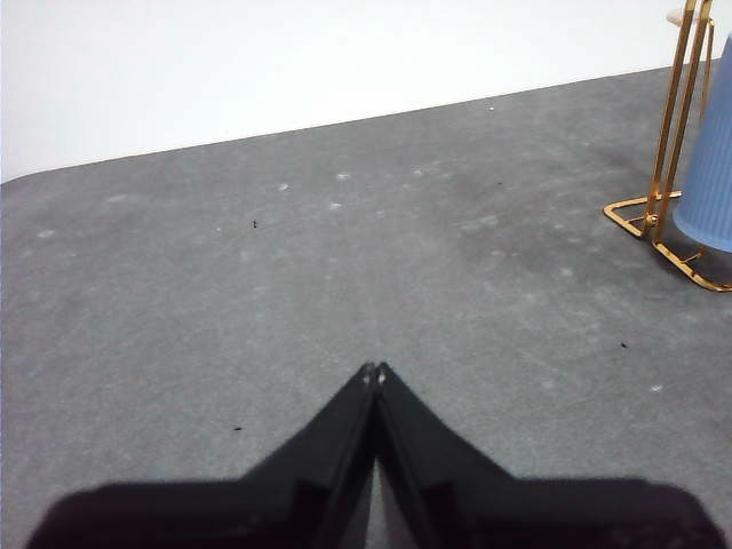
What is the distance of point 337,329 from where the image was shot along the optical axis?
0.338m

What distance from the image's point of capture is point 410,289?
36.5 centimetres

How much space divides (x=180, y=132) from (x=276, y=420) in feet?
1.714

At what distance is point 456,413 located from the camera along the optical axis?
0.885 feet

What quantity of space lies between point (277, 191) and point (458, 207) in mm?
192

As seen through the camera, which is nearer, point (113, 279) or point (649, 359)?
point (649, 359)

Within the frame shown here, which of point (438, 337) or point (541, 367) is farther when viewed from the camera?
point (438, 337)

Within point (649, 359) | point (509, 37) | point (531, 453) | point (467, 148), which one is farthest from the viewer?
point (509, 37)

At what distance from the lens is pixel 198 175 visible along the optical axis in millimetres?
603

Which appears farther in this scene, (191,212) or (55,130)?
(55,130)

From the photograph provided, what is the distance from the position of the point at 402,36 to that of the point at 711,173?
0.488 meters

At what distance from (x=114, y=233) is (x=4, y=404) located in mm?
217

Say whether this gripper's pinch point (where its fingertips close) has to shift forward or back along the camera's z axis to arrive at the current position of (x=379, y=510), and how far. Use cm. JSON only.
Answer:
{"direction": "forward", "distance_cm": 9.8}

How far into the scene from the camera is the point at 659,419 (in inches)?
9.90

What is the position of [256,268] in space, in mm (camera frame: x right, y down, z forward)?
(-94, -6, 415)

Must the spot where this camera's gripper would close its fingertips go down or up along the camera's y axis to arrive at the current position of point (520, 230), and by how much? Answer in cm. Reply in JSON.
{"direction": "up", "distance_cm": 6.3}

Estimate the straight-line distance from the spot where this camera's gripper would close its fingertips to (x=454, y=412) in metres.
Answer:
0.150

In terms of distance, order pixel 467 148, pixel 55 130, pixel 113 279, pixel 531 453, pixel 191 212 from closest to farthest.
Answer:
pixel 531 453, pixel 113 279, pixel 191 212, pixel 467 148, pixel 55 130

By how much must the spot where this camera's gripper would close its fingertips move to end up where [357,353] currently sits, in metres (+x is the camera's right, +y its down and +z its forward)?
(-0.010, 0.021, 0.184)

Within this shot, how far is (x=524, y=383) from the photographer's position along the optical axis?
11.06 inches

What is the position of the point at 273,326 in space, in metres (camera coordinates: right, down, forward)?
(-0.068, 0.035, 0.349)

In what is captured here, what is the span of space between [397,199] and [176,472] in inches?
12.16

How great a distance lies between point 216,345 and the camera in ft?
1.112

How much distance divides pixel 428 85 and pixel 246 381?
1.779ft

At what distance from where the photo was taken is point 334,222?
465mm

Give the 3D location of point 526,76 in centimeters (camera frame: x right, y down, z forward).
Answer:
(21.5, -28.2, 73.8)

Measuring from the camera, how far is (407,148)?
59.8 centimetres
